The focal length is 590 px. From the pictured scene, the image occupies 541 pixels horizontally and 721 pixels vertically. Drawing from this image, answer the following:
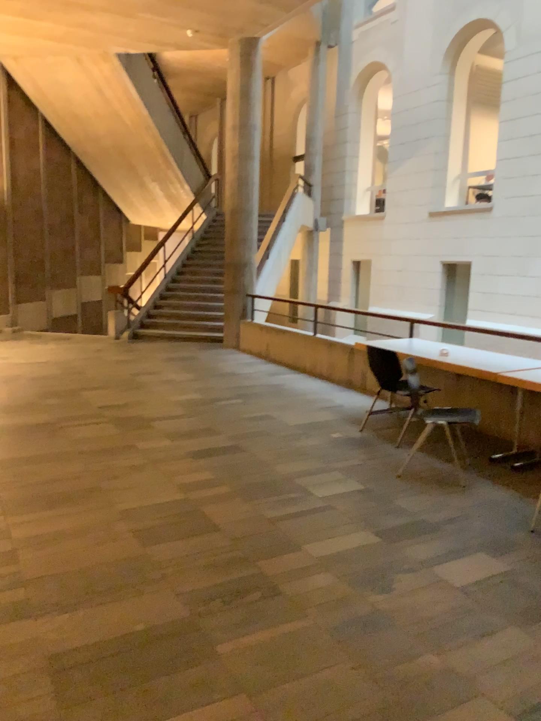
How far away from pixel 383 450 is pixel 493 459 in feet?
2.80

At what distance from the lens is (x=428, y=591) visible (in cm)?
280

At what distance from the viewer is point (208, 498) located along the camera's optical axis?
12.4ft

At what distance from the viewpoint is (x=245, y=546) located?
3188 millimetres

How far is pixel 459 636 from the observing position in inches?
97.4

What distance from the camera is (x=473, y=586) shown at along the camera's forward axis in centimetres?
285

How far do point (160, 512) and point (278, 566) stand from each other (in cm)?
92

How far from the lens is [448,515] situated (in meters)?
3.64

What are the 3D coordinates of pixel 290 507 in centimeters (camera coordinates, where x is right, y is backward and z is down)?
(12, -371, 93)

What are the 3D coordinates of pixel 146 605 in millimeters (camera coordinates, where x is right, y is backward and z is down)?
(-556, -2629, 1099)

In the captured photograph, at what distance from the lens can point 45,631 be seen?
7.98 feet

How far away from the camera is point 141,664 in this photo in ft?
7.38

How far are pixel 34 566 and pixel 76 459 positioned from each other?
1519mm

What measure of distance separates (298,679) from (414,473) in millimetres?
2353

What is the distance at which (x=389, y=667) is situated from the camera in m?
2.28

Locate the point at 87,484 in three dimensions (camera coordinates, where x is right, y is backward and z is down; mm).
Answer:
(-1227, -3938, 840)
